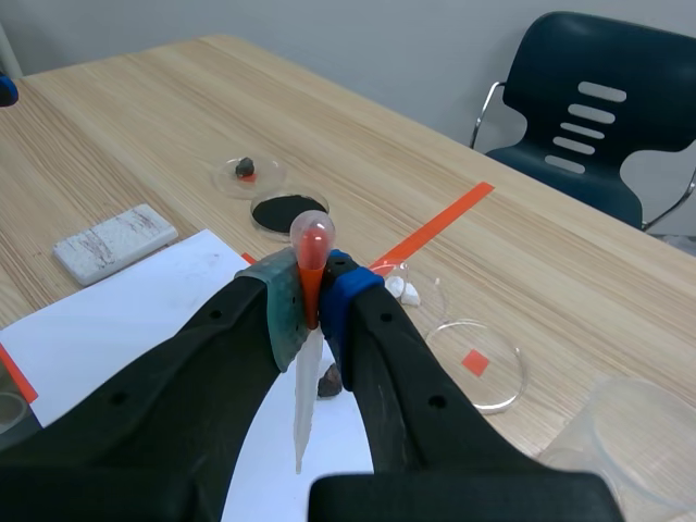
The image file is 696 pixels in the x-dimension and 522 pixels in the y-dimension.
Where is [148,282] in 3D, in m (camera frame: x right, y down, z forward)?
(-0.200, 0.023, 0.411)

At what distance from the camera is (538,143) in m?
1.179

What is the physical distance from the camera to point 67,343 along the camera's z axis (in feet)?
1.171

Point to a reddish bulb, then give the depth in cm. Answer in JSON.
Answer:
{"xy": [312, 233], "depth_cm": 11.0}

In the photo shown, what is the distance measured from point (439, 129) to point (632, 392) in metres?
1.138

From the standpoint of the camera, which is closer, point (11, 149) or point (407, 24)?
point (11, 149)

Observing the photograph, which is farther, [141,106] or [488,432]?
[141,106]

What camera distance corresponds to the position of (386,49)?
3.872ft

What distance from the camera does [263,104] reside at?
2.261 feet

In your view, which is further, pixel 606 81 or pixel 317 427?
pixel 606 81

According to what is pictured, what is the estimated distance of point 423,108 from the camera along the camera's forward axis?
4.170ft

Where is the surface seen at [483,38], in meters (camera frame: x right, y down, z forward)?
(0.336, -0.575, 1.101)

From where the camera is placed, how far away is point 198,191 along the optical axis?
1.695 feet

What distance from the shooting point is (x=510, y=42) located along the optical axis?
1090 millimetres

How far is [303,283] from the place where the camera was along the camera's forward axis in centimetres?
11.7

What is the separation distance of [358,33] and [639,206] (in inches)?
34.64

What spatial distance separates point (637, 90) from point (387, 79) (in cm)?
63.5

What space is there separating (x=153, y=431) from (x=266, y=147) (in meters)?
0.576
